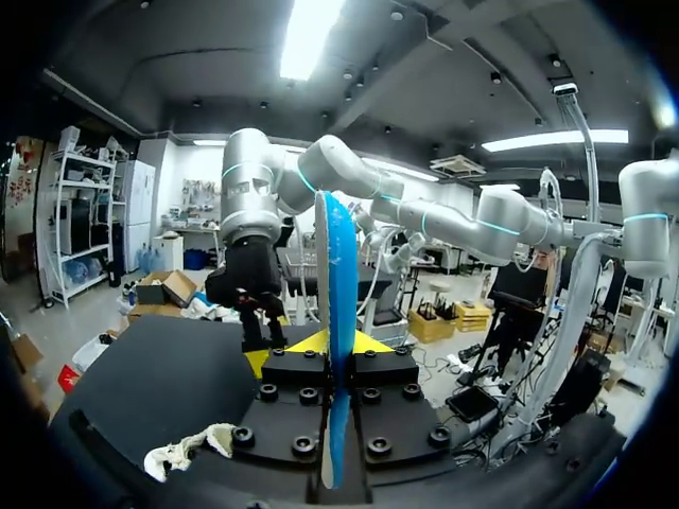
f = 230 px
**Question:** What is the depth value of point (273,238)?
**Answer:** 0.332 meters.

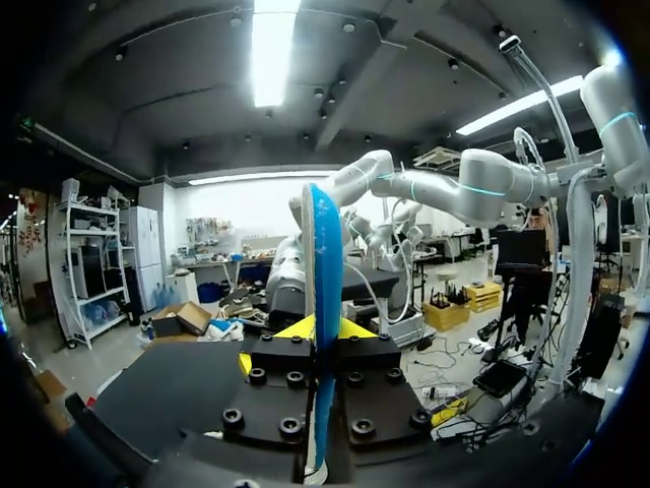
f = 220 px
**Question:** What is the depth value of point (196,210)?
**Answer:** 4.321 meters.

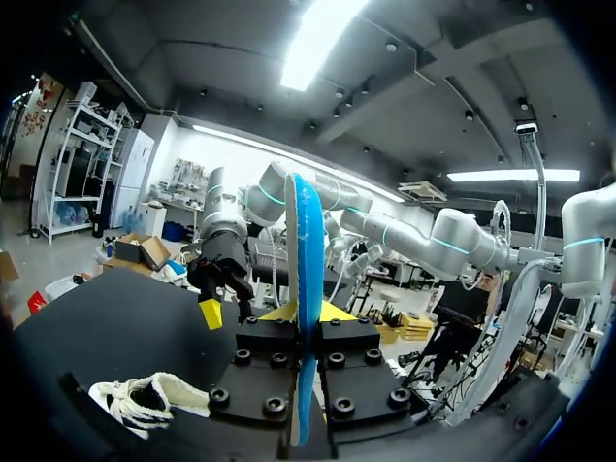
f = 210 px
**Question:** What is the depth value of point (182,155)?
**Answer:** 4.057 meters.

